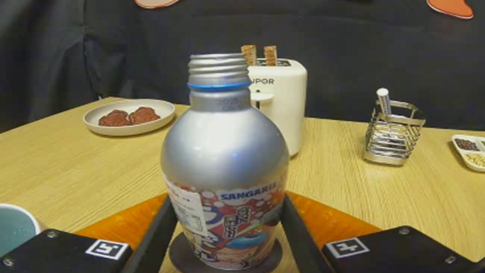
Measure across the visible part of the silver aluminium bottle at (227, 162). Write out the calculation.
True size ≈ 6.0 cm
Opposite edges: (162, 154), (286, 170)
Apparent size = √((286 - 162)² + (170 - 154)²) = 125 px
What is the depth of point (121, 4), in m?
0.813
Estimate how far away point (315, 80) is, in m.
0.652
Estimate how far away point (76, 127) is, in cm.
53.2
